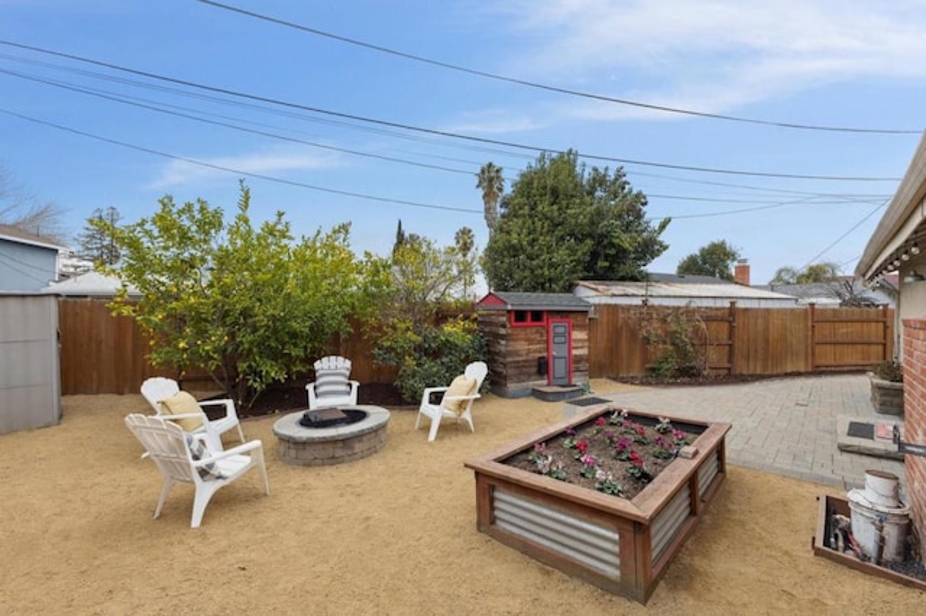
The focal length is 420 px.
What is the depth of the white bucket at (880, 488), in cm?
243.0
